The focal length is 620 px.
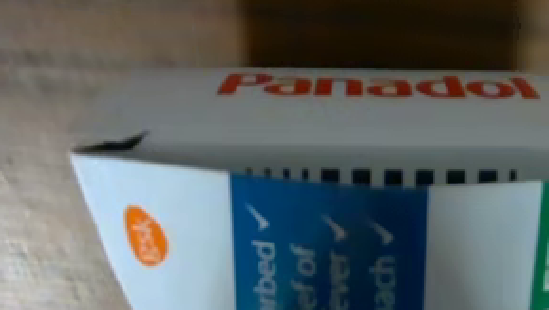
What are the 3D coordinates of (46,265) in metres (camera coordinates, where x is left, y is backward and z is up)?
(0.037, -0.106, -0.018)

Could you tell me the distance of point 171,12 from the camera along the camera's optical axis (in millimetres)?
85

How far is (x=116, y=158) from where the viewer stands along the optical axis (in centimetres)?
5.6

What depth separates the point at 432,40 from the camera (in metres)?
0.080

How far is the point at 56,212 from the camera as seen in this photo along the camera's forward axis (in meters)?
0.102

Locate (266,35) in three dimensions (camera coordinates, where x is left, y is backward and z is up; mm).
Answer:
(1, -84, 15)

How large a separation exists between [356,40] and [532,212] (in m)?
0.040

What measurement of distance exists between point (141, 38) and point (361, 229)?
0.161 feet

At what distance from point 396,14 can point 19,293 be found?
78 millimetres

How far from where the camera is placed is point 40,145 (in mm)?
97

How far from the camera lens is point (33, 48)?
0.299 feet

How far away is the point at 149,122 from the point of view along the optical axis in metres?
0.061

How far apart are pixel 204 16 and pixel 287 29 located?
1.1cm

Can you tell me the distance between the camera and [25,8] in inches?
3.50

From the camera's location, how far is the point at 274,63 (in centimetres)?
8.5

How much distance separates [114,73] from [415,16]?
0.041 metres

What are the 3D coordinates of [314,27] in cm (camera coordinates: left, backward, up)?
(-0.5, -8.2, 1.6)
